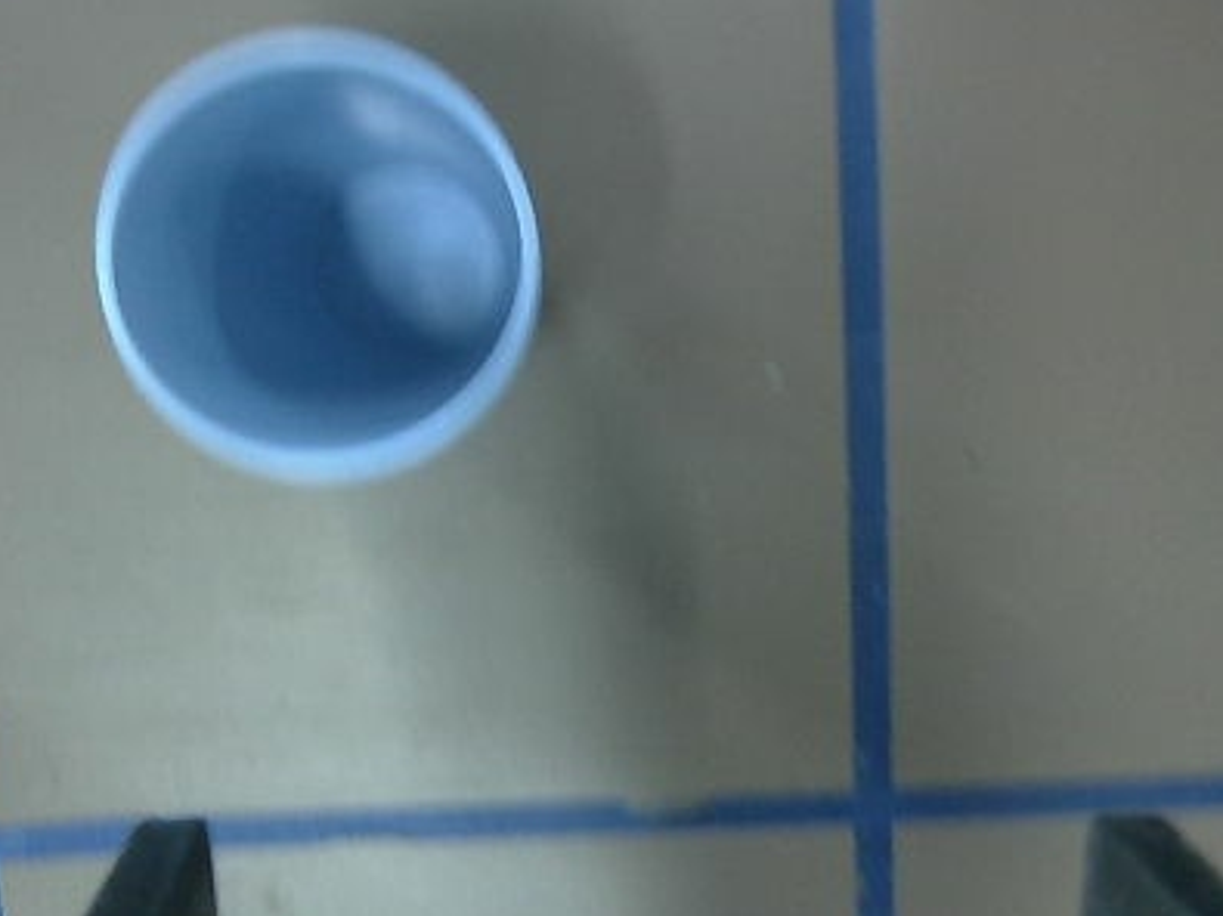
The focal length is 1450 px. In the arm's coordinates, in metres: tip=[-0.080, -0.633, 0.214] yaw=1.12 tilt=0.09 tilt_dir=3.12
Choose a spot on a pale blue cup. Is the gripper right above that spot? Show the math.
Pale blue cup: at (314, 208)
Spot straight below the gripper: (639, 555)
Error right in the picture ~ -0.078 m
Error up in the picture ~ 0.087 m
Picture right, in the arm's axes = (cos(yaw), sin(yaw)) = (cos(1.12), sin(1.12)) = (0.436, 0.900)
Picture up, in the arm's axes = (-sin(yaw), cos(yaw)) = (-0.900, 0.436)
Move = error right * picture right + error up * picture up = -0.078 * (0.436, 0.900) + 0.087 * (-0.900, 0.436) = (-0.112, -0.032) m
New position = tip + move = (-0.080, -0.633) + (-0.112, -0.032) = (-0.192, -0.665) m
Distance to move = sqrt((-0.112)**2 + (-0.032)**2) = 0.116 m
Lined up (within 0.02 m)? 0.116 >= 0.02, so no
